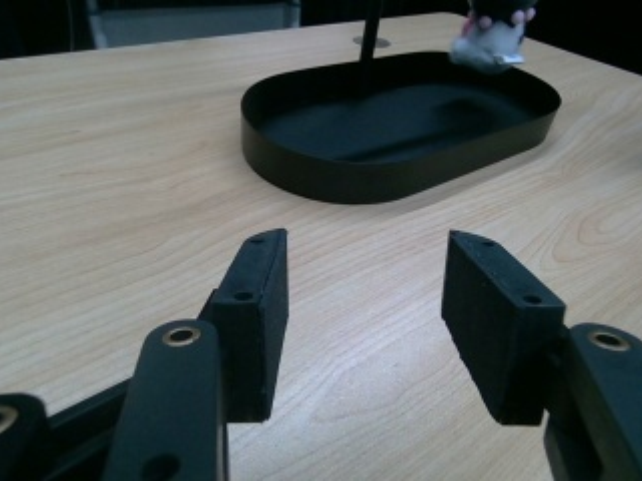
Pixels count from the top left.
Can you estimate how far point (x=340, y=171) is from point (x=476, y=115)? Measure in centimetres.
About 20.3 cm

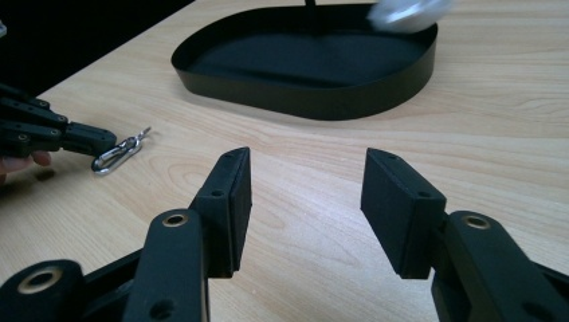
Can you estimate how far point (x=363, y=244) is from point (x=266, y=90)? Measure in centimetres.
About 15.2 cm

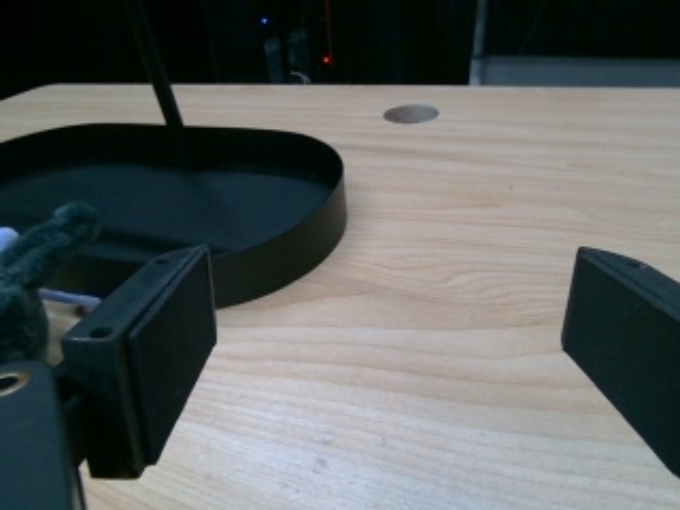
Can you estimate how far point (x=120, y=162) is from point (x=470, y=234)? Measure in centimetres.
About 28.6 cm

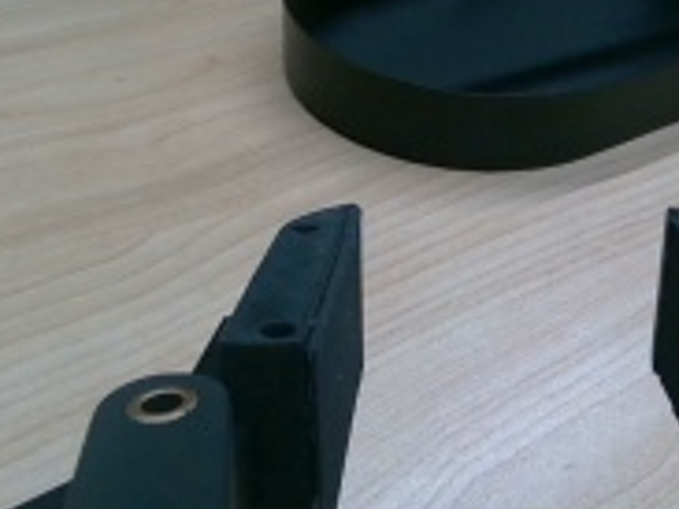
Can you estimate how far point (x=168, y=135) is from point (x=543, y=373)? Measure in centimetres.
About 16.0 cm

